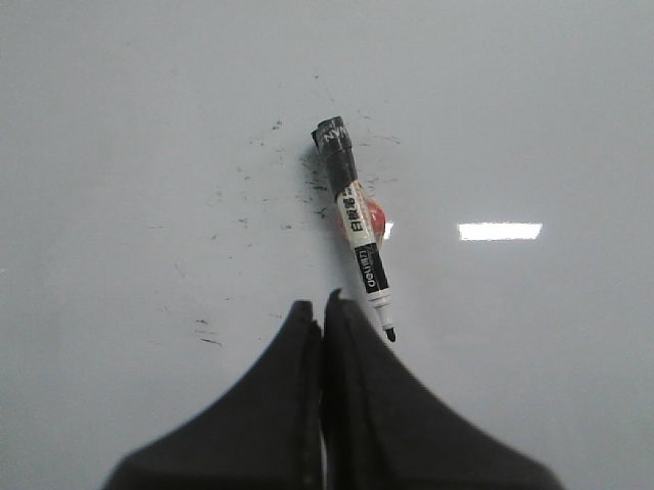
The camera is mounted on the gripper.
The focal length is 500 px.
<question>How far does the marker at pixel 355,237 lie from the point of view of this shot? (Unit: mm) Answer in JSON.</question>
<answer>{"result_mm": 296}</answer>
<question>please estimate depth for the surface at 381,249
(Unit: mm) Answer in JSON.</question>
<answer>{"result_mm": 324}</answer>
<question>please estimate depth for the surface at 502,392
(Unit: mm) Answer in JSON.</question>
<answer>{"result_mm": 320}</answer>
